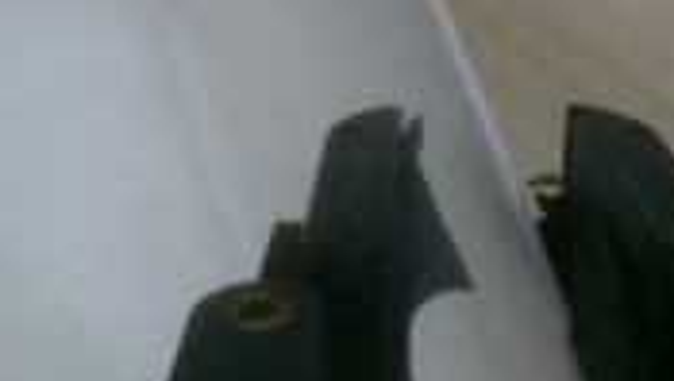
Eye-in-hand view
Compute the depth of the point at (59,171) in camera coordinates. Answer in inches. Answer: Depth: 9.9 inches.
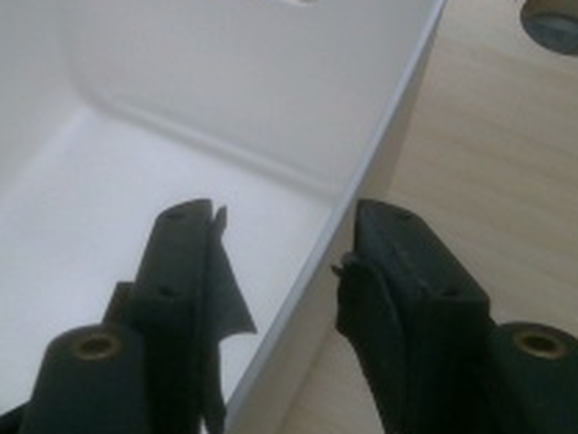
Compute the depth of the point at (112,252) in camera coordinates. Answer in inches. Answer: Depth: 10.3 inches.
